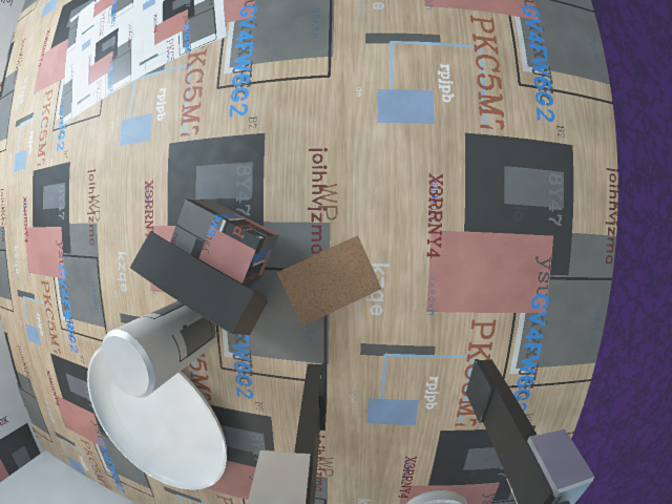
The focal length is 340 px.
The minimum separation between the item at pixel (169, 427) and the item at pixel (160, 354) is 19 mm.
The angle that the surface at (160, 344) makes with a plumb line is 0 deg.
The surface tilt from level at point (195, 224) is 0 deg.
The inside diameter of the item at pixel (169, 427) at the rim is 238 mm.
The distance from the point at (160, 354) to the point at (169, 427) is 225 mm.
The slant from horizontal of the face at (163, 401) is 0 deg.
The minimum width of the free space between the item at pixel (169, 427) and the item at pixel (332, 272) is 161 mm.
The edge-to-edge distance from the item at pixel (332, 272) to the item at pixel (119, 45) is 268 mm.
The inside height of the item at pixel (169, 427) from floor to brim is 21 mm.
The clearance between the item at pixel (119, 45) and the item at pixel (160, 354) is 285 mm.
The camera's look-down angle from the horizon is 79 deg.
